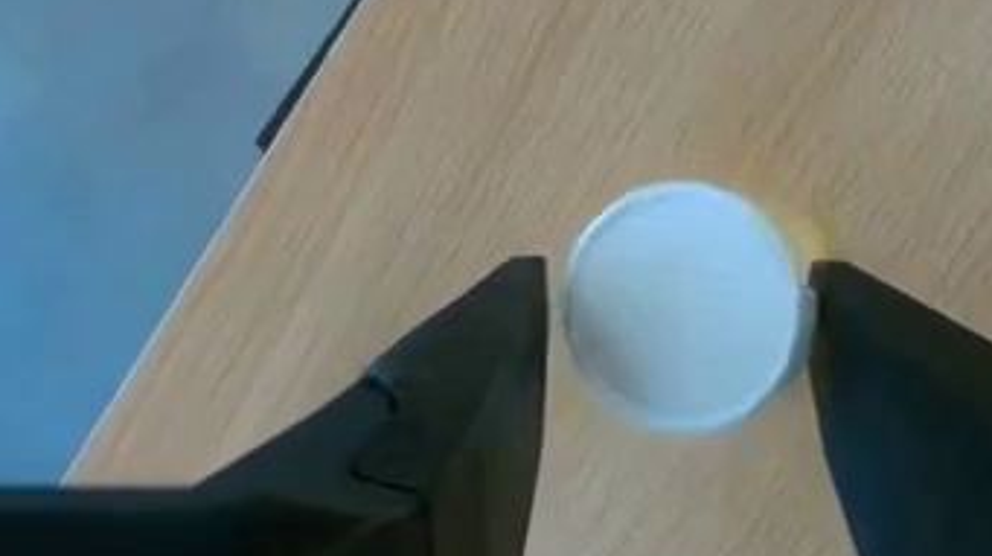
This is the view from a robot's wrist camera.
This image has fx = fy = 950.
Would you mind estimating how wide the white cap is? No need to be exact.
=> About 1 inch.
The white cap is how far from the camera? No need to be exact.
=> About 4 inches.
